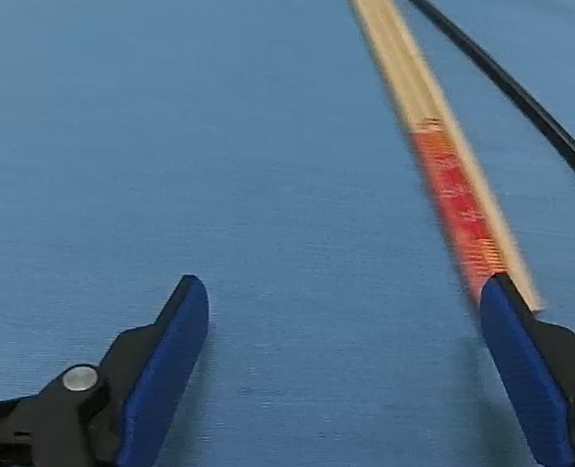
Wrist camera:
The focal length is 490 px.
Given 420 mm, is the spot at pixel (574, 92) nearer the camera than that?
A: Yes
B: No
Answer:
A
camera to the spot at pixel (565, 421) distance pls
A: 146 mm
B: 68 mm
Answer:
B
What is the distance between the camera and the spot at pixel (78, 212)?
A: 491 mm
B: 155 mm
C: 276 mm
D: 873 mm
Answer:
B
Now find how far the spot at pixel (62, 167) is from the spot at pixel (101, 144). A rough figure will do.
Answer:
17 mm.
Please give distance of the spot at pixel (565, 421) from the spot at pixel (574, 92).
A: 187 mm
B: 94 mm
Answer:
A
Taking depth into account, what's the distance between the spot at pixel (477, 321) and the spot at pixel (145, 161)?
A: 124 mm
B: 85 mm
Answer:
A
